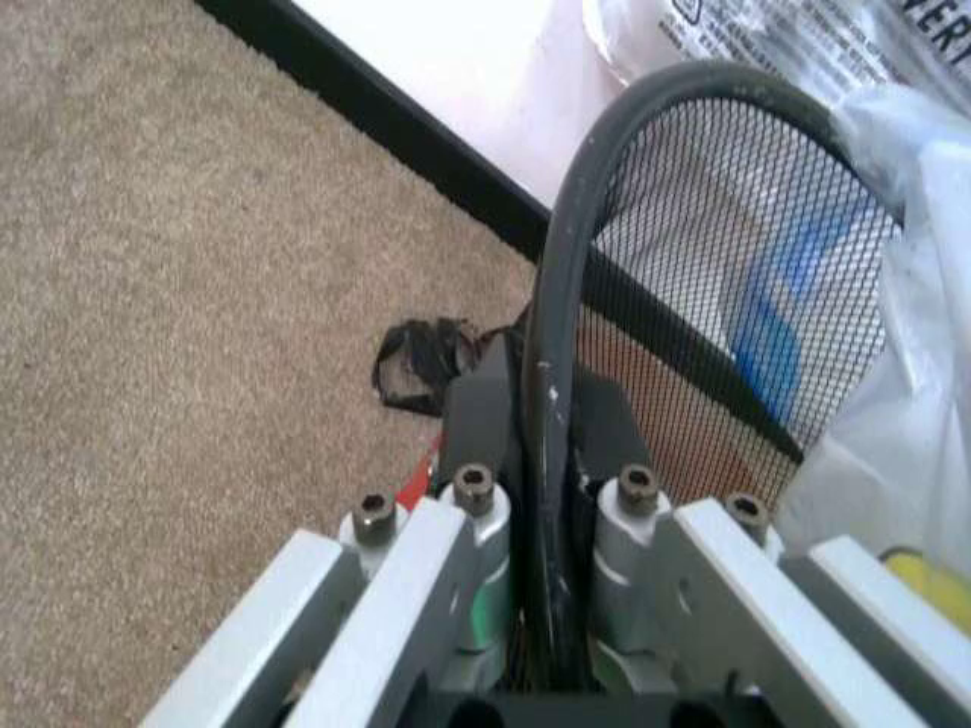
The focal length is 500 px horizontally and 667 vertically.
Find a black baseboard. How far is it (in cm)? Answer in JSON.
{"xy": [322, 64], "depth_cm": 41.4}
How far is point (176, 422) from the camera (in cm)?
30.9
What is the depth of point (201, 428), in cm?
31.4
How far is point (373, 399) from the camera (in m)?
0.379
